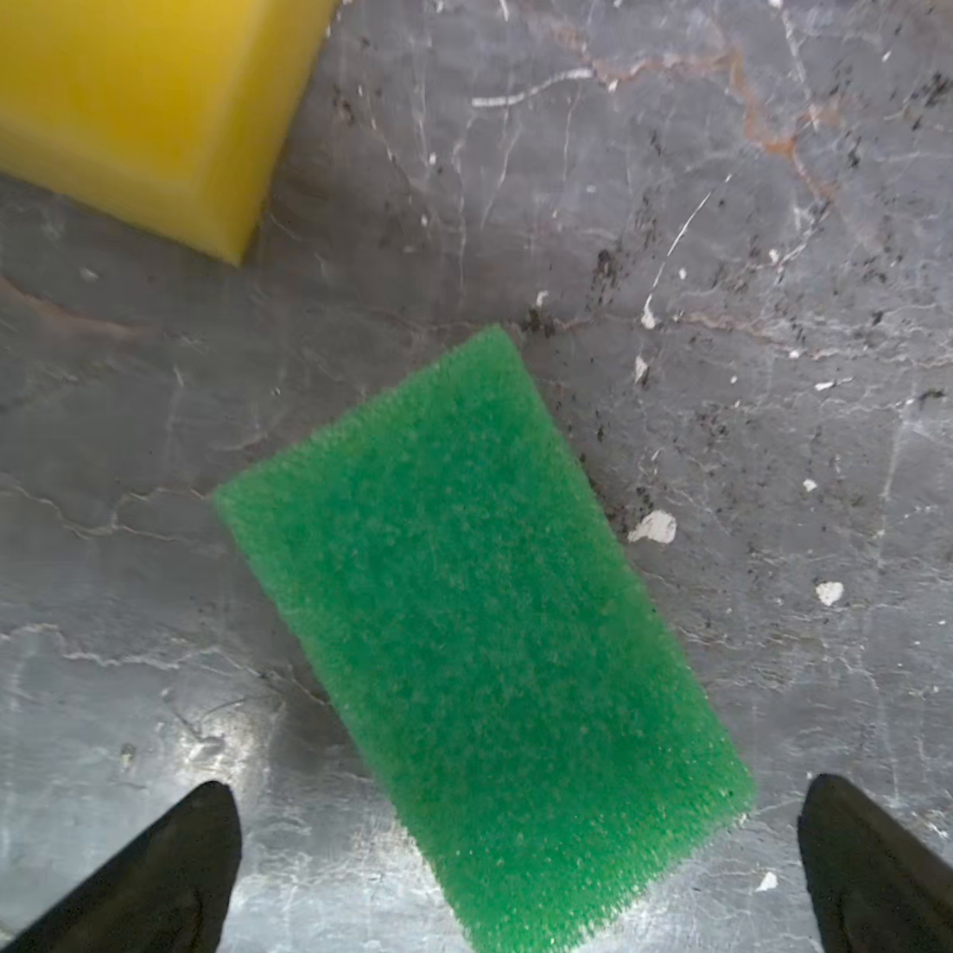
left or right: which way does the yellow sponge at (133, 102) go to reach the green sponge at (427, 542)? right
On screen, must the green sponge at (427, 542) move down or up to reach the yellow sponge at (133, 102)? up
